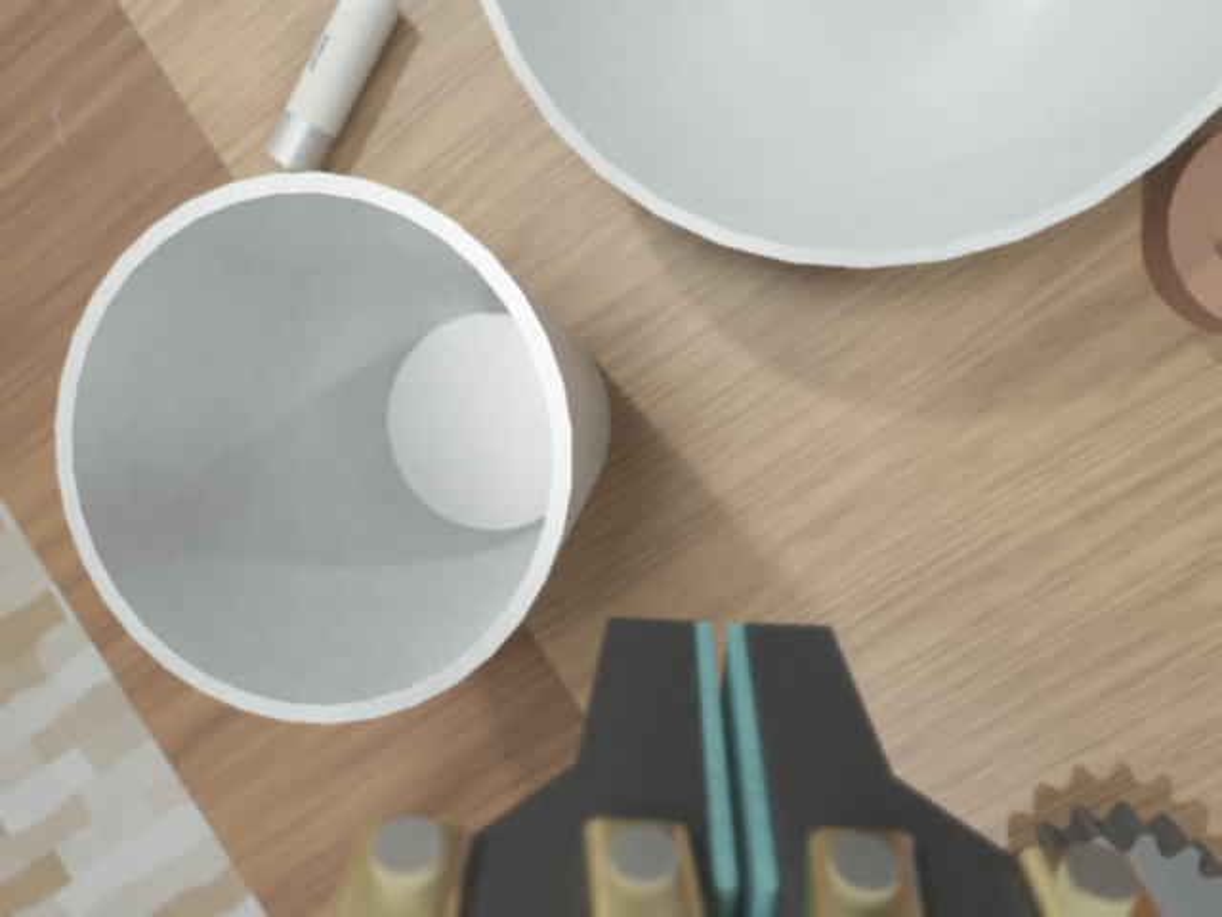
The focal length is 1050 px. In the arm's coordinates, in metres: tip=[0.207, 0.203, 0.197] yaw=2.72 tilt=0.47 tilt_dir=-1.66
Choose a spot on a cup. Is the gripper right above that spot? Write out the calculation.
Cup: pixel (321, 446)
Where the gripper would land: (765, 485)
Offset right in the image ≈ -0.105 m
Offset up in the image ≈ 0.008 m
Image right, in the arm's axes = (cos(yaw), sin(yaw)) = (cos(2.72), sin(2.72)) = (-0.912, 0.409)
Image up, in the arm's axes = (-sin(yaw), cos(yaw)) = (-0.409, -0.912)
Move = offset right × image right + offset up × image up = -0.105 × (-0.912, 0.409) + 0.008 × (-0.409, -0.912) = (0.092, -0.050) m
Target = tip + move = (0.207, 0.203) + (0.092, -0.050) = (0.299, 0.153) m
Distance to move = √(0.092² + (-0.050)²) = 0.105 m
Lined up (within 0.02 m)? 0.105 ≥ 0.02, so no
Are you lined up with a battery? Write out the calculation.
Battery: pixel (331, 83)
Where the gripper would land: (765, 485)
Offset right in the image ≈ -0.114 m
Offset up in the image ≈ 0.099 m
Image right, in the arm's axes = (cos(yaw), sin(yaw)) = (cos(2.72), sin(2.72)) = (-0.912, 0.409)
Image up, in the arm's axes = (-sin(yaw), cos(yaw)) = (-0.409, -0.912)
Move = offset right × image right + offset up × image up = -0.114 × (-0.912, 0.409) + 0.099 × (-0.409, -0.912) = (0.063, -0.137) m
Target = tip + move = (0.207, 0.203) + (0.063, -0.137) = (0.270, 0.066) m
Distance to move = √(0.063² + (-0.137)²) = 0.151 m
Lined up (within 0.02 m)? 0.151 ≥ 0.02, so no
